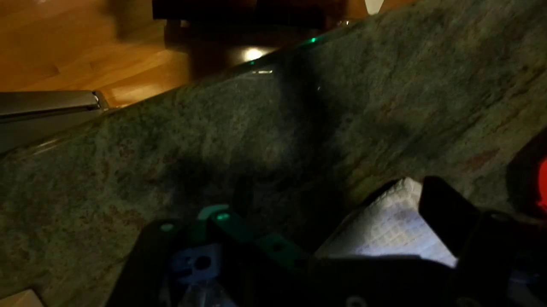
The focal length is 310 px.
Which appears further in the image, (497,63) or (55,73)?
(55,73)

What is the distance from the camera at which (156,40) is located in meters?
1.345

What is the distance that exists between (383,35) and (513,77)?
0.703 feet

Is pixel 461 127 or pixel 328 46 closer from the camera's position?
pixel 328 46

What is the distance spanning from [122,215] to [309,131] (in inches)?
11.67

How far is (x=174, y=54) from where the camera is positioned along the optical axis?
136.2 centimetres

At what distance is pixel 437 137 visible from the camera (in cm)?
47.6

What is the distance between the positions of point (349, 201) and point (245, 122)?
200 mm

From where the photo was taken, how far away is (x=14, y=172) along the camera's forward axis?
42.6 cm

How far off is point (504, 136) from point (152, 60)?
4.273ft

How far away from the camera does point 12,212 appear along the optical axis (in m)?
0.438

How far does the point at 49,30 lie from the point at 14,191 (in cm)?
119.5

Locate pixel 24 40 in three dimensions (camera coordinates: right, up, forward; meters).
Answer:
(-1.048, 0.477, 1.306)

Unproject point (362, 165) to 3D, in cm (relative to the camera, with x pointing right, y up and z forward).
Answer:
(13.1, -1.7, 47.3)

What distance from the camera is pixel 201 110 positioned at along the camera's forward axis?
0.432m

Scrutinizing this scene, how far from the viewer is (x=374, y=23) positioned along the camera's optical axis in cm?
43.6

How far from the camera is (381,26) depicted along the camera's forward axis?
0.437m

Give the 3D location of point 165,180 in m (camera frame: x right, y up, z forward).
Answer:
(-0.158, -0.037, 0.448)

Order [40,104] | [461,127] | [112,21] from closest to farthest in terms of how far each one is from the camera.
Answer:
1. [461,127]
2. [40,104]
3. [112,21]

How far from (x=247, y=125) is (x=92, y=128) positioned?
0.208m

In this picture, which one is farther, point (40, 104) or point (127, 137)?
point (40, 104)

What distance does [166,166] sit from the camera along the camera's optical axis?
0.444 metres

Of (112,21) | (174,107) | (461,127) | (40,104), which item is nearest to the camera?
(174,107)
